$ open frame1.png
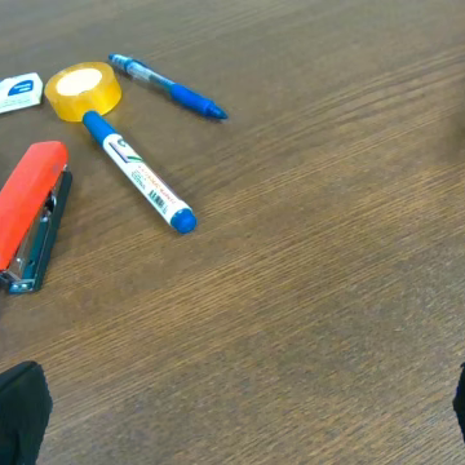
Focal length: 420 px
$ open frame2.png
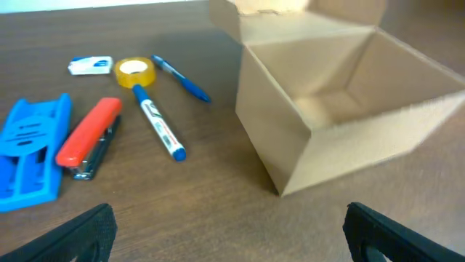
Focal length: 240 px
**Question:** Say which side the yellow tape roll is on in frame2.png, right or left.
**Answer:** left

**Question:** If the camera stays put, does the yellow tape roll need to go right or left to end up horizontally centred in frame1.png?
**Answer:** right

